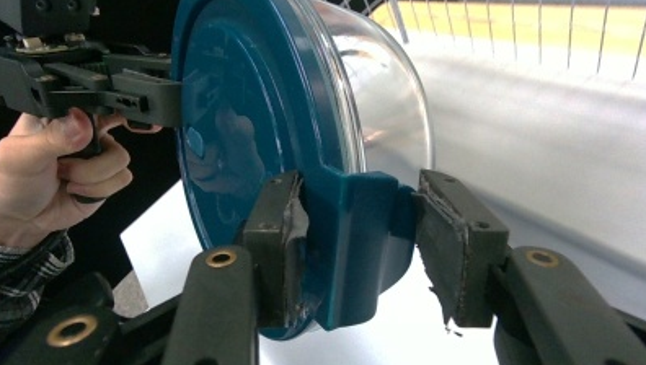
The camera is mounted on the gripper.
est. distance the lid at 235,106 to the spot at pixel 447,219:
0.099 meters
the spot at pixel 493,137 depth (from camera):
0.320 meters
depth to the lid at 235,106:
0.144 meters
the spot at pixel 596,264 / the spot at pixel 493,137 distance:
0.131 meters
the spot at pixel 581,189 depth value:
0.258 meters
true distance the spot at pixel 335,82 to the spot at pixel 56,31:
0.218 meters
the spot at pixel 335,82 camera range:
0.097 meters
true distance the spot at pixel 581,189 to the spot at pixel 325,299:
0.254 meters
